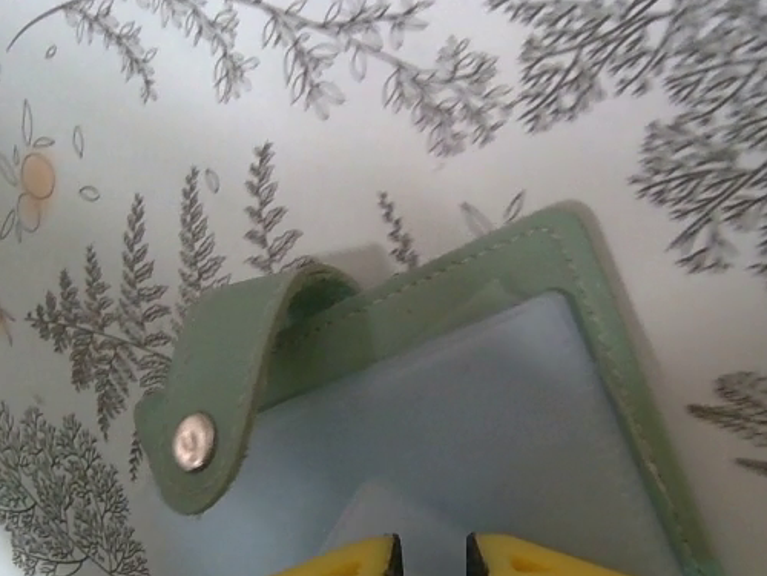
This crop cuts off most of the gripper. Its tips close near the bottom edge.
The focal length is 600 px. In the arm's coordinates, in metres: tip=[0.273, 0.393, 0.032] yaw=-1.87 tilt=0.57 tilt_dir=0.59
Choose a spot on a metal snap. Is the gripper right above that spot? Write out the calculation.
Metal snap: at (194, 443)
Spot straight below the gripper: (473, 524)
Error right in the image ≈ -0.044 m
Error up in the image ≈ 0.016 m
Image right, in the arm's axes = (cos(yaw), sin(yaw)) = (cos(-1.87), sin(-1.87)) = (-0.295, -0.956)
Image up, in the arm's axes = (-sin(yaw), cos(yaw)) = (0.956, -0.295)
Move = error right × image right + error up × image up = -0.044 × (-0.295, -0.956) + 0.016 × (0.956, -0.295) = (0.028, 0.037) m
New position = tip + move = (0.273, 0.393) + (0.028, 0.037) = (0.301, 0.430) m
Length of the move = √(0.028² + 0.037²) = 0.046 m
Lined up (within 0.02 m)? 0.046 ≥ 0.02, so no
